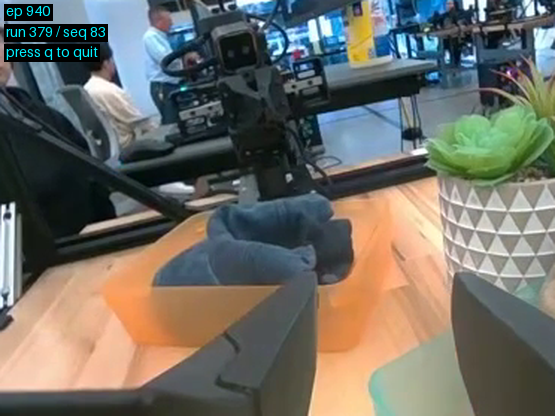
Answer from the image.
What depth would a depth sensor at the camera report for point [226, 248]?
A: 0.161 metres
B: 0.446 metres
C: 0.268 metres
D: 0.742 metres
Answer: B
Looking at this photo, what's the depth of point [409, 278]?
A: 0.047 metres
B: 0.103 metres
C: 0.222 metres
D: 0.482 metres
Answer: D
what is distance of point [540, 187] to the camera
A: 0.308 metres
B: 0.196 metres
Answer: A
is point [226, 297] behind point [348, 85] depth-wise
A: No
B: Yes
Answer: A
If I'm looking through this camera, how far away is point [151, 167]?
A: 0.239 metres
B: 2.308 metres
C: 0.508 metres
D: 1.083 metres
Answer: D
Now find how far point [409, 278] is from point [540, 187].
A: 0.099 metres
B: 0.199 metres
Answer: B
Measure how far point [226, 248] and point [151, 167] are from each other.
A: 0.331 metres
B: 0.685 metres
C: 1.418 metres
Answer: B
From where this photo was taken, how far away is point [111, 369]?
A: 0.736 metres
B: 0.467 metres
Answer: B
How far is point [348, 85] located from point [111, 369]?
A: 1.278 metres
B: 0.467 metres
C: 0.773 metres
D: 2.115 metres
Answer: C
